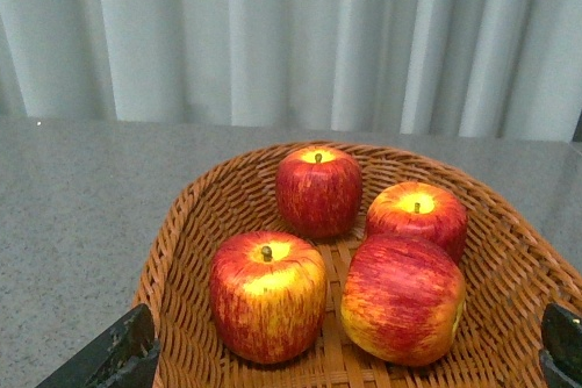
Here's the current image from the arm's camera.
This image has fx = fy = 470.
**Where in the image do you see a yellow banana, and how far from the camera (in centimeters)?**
I don't see any yellow banana in this image.

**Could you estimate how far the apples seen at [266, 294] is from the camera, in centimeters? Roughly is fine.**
24 cm

